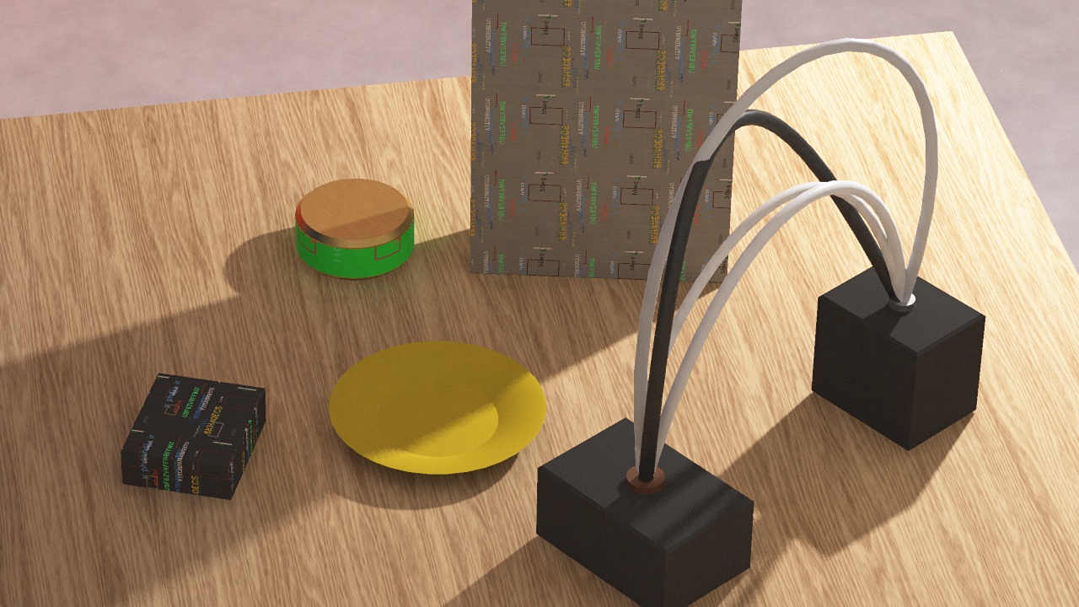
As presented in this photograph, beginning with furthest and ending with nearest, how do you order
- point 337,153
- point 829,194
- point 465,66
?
1. point 465,66
2. point 337,153
3. point 829,194

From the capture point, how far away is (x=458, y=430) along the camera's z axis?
2672mm

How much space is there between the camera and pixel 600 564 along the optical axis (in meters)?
2.546

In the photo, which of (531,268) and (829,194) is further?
(531,268)

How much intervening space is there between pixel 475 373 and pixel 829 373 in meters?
0.241

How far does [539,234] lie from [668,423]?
0.331 meters

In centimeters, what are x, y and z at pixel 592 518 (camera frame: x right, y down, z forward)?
(3.4, 13.8, 253.2)

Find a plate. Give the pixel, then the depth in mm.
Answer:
[437, 407], 2692 mm

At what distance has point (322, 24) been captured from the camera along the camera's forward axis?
450.9 cm

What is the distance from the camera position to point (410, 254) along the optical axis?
9.298ft

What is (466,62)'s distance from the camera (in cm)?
444.8

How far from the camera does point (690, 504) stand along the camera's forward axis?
99.40 inches

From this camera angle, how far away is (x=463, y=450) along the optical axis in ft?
8.708

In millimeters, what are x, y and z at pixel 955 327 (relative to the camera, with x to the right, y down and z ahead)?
(277, 16, 2642)

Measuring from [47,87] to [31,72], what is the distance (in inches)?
1.45

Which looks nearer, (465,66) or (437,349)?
(437,349)

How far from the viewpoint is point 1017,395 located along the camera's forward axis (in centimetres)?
271.9

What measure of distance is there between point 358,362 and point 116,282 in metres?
0.208
